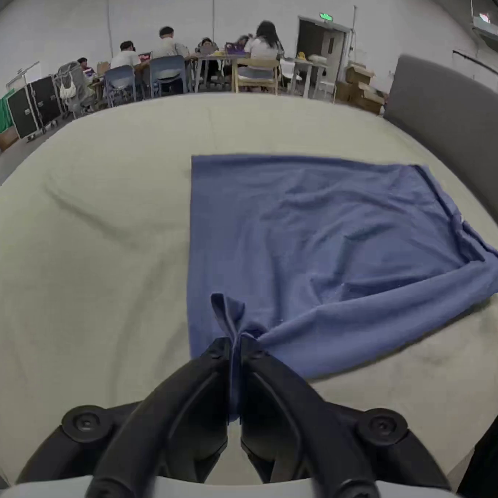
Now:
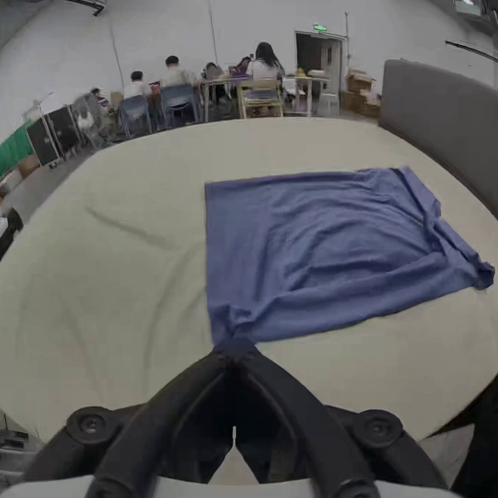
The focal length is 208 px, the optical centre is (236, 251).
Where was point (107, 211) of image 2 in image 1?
[65, 188]
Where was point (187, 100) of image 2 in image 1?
[177, 73]
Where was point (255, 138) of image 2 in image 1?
[252, 111]
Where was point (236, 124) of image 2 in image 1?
[229, 96]
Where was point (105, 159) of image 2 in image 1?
[78, 128]
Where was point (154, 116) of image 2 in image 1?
[140, 87]
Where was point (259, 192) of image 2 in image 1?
[260, 172]
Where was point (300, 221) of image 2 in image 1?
[317, 216]
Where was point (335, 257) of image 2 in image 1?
[365, 272]
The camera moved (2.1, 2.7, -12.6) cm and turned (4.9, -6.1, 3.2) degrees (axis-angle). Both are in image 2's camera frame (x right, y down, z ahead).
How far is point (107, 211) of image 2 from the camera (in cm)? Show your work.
In image 1: (65, 188)
Lens distortion: too large to triangulate
Estimated depth ~ 54.7 cm
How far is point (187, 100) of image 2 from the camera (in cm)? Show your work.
In image 1: (177, 73)
Lens distortion: too large to triangulate
Estimated depth ~ 236.2 cm
